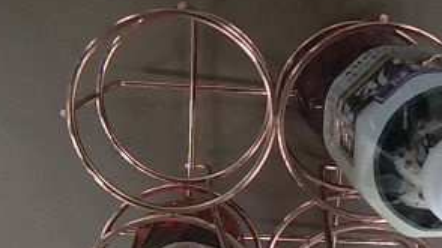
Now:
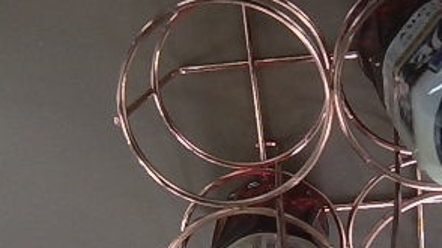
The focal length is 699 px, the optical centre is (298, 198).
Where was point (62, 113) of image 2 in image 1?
[14, 132]
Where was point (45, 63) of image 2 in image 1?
[0, 84]
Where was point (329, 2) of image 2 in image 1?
[269, 42]
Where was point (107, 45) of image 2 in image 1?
[59, 71]
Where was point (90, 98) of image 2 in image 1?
[42, 119]
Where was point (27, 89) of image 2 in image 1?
out of view
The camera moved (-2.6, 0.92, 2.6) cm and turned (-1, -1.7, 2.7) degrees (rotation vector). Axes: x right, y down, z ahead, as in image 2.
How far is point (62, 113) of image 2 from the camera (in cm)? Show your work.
Same point in image 1: (14, 132)
Lens distortion: small
With the camera's turn undone = (14, 132) rotated by (1, 1.7, -2.7) degrees = (34, 133)
Parallax in x = 34 - 62 = -28 px
Pixels from centre = 34 - 298 = -264 px
Depth = (focal length * move right - pixels from centre * move ahead) / parallax = (699 * (-2.6) - (-264) * 2.6) / (-28) = (-1817.4 - (-686.4)) / (-28) = -1131 / (-28) = 40.4 cm
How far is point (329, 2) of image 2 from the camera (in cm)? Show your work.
Same point in image 1: (269, 42)
Lens distortion: small
With the camera's turn undone = (269, 42) rotated by (1, 1.7, -2.7) degrees = (282, 30)
Parallax in x = 282 - 329 = -47 px
Pixels from centre = 282 - 298 = -16 px
Depth = (focal length * move right - pixels from centre * move ahead) / parallax = (699 * (-2.6) - (-16) * 2.6) / (-47) = (-1817.4 - (-41.6)) / (-47) = -1775.8 / (-47) = 37.8 cm
